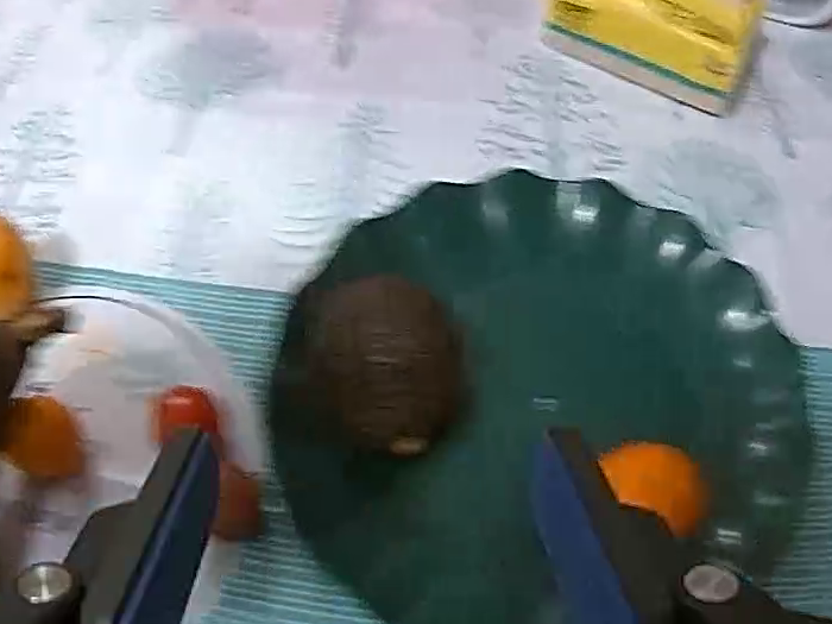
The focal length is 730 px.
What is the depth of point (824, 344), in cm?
32.7
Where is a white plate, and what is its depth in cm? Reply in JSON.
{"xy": [136, 338], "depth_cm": 34.2}
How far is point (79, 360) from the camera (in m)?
0.335
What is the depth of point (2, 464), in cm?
29.8
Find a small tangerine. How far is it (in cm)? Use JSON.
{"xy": [656, 485], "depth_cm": 24.7}
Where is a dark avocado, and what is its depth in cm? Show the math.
Position in the image: (384, 361)
Endpoints: (385, 275), (385, 451)
Span in the image = 451 - 275 = 176 px
Actual span ≈ 6.8 cm
Distance = focal length * actual span / span in the image = 730 * 6.8 / 176 = 28.2 cm
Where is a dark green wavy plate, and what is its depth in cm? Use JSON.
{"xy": [680, 290], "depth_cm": 33.1}
